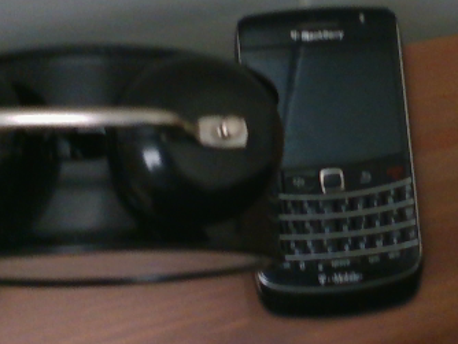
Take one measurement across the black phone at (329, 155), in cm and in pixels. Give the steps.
Real size ≈ 11.1 cm
Opposite edges: (316, 10), (342, 299)
Size in the image = √((342 − 316)² + (299 − 10)²) = 290 px
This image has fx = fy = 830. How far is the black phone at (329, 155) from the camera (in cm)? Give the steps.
Depth = focal length × real size ÷ size in the image = 830 × 11.1 ÷ 290 = 31.8 cm
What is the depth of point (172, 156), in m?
0.196
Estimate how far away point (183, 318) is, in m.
0.316
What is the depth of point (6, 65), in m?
0.219
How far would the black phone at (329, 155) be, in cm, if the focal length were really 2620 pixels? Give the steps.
Depth = focal length × real size ÷ size in the image = 2620 × 11.1 ÷ 290 = 100.3 cm
